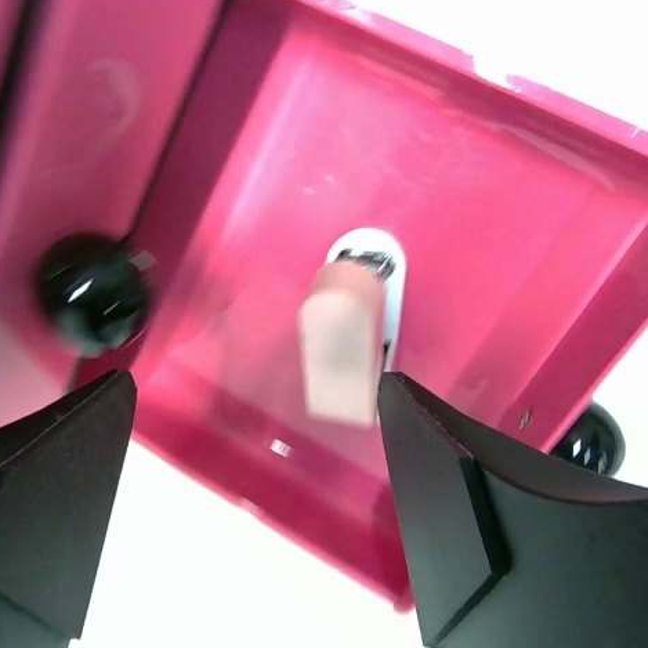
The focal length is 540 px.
1 cm of clearance, enough for the black round knob near <93, 289>?
Options: Yes | No
Answer: No
